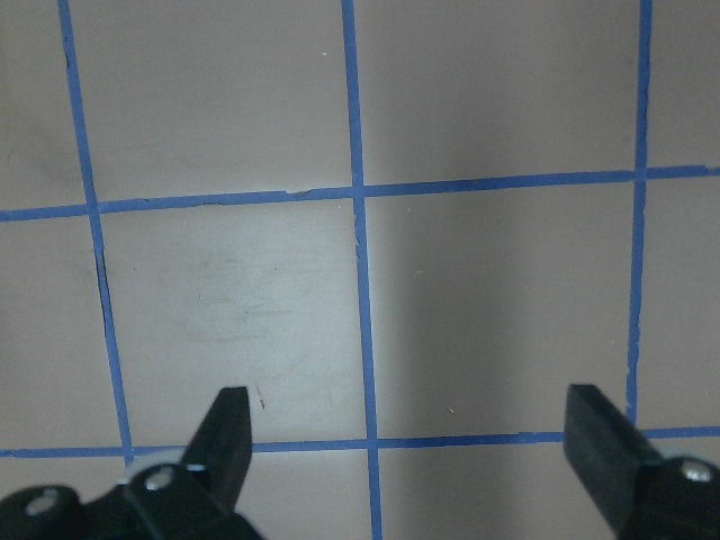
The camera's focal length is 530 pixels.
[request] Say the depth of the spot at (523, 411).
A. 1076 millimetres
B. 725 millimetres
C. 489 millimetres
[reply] C. 489 millimetres
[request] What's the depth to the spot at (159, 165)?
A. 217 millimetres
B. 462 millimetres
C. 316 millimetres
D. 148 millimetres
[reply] B. 462 millimetres
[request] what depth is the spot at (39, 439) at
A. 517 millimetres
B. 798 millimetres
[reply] A. 517 millimetres
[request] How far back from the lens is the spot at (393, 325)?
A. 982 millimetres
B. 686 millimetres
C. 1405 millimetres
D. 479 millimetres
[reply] D. 479 millimetres
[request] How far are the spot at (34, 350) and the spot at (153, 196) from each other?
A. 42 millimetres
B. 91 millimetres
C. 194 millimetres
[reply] C. 194 millimetres
